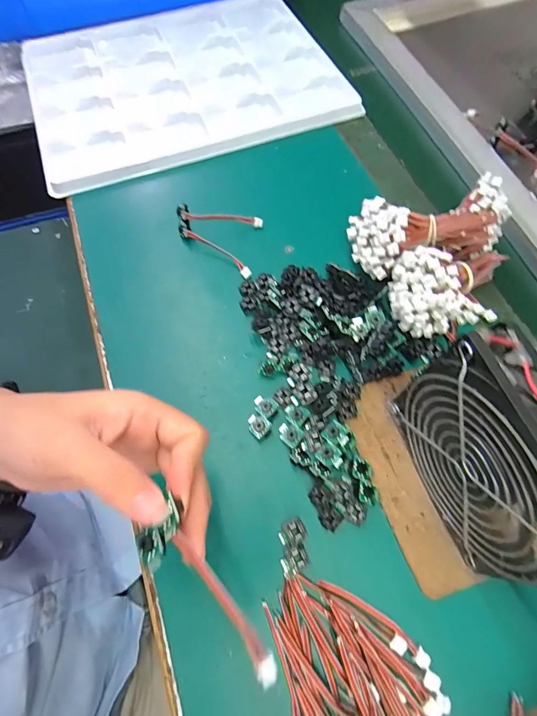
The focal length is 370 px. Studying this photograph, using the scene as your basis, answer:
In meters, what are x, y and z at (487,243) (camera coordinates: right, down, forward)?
(0.188, -0.099, 0.335)

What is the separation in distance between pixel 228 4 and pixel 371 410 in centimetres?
60.0

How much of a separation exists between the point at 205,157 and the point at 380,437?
1.126 feet

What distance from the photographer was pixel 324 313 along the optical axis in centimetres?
30.7

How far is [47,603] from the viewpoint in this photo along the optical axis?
264 mm

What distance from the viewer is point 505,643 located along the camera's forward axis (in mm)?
236

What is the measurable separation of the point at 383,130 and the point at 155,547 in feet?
1.814

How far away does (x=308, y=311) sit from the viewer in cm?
31.3

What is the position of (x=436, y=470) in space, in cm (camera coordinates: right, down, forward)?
(10.8, 7.3, 25.0)

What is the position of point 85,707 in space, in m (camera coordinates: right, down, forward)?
(-0.159, 0.302, 0.316)

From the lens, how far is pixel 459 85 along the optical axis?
50.4 cm

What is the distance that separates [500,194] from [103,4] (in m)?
0.550

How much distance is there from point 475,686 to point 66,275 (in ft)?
2.620

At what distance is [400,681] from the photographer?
223 millimetres

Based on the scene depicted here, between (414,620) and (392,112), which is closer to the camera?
(414,620)

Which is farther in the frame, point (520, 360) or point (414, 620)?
point (414, 620)

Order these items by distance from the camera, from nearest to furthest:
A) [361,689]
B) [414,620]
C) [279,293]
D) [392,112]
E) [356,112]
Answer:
[361,689], [414,620], [279,293], [356,112], [392,112]

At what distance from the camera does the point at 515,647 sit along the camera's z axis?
23.5 centimetres

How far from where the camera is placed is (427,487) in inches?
10.48

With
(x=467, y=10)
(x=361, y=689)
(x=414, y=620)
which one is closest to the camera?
(x=361, y=689)

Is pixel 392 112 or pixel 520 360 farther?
pixel 392 112

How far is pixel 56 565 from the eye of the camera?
0.286 m

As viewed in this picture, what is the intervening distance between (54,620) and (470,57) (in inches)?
29.13
